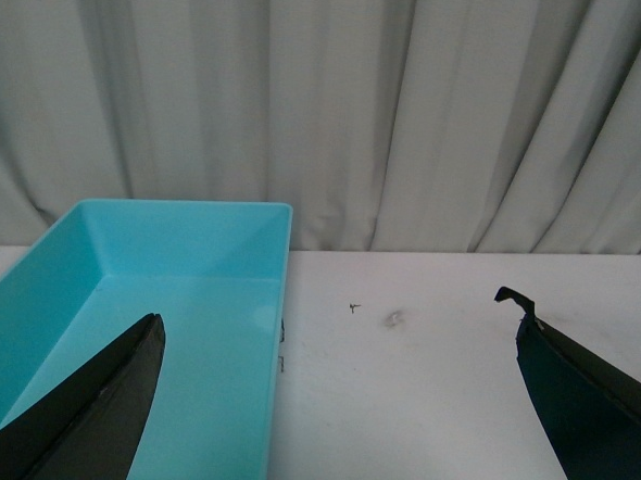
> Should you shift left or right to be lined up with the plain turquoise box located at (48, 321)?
I'm going with left.
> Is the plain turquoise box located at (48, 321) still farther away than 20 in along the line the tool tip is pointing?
No
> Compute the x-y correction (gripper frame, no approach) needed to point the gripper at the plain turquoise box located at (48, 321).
Move 9.8 in to the left and 8.8 in down.
